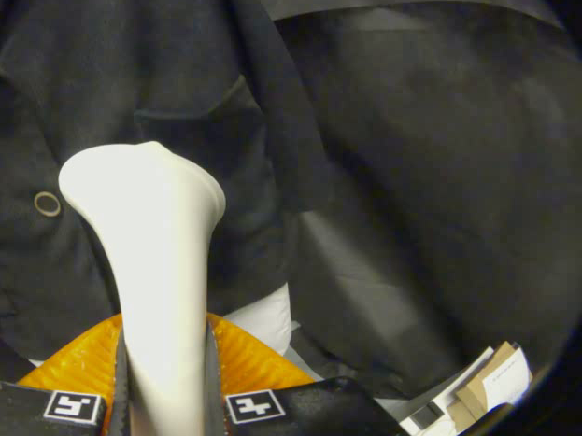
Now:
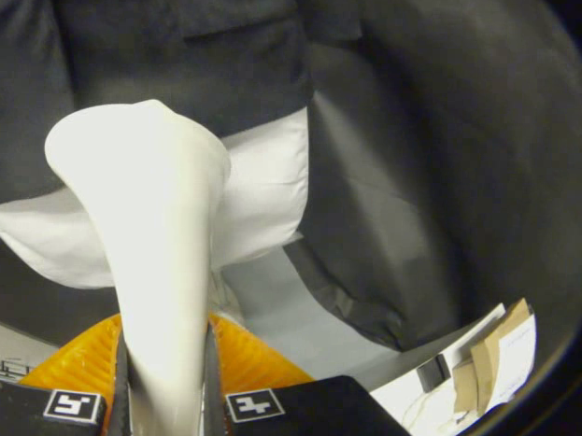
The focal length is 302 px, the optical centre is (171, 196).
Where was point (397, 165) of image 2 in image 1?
[379, 259]
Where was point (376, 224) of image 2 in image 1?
[367, 309]
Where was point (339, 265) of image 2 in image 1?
[338, 345]
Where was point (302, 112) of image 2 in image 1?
[285, 282]
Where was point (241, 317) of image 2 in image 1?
hidden
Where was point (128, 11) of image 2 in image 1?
hidden
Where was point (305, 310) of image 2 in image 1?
hidden
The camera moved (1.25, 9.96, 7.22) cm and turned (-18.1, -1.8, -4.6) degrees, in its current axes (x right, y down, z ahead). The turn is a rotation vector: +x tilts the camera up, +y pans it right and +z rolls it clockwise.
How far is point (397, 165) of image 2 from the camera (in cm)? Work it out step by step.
Same point in image 1: (379, 259)
Lens distortion: too large to triangulate
Estimated depth ≈ 49.7 cm
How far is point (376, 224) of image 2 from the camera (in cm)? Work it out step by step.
Same point in image 1: (367, 309)
Lens distortion: too large to triangulate
Estimated depth ≈ 62.2 cm
